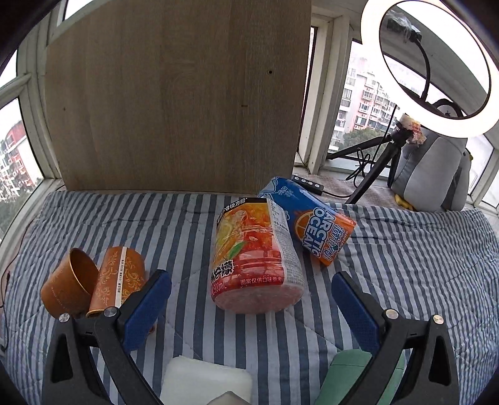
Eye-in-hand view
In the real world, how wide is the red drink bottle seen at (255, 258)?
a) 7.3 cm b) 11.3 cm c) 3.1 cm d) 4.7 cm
a) 7.3 cm
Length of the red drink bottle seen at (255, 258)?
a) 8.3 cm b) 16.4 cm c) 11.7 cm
c) 11.7 cm
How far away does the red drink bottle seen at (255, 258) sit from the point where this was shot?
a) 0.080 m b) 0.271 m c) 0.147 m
c) 0.147 m
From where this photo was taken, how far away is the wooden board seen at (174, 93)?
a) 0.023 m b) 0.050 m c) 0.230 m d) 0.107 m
c) 0.230 m
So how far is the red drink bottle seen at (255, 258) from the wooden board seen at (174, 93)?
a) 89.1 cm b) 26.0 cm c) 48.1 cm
b) 26.0 cm
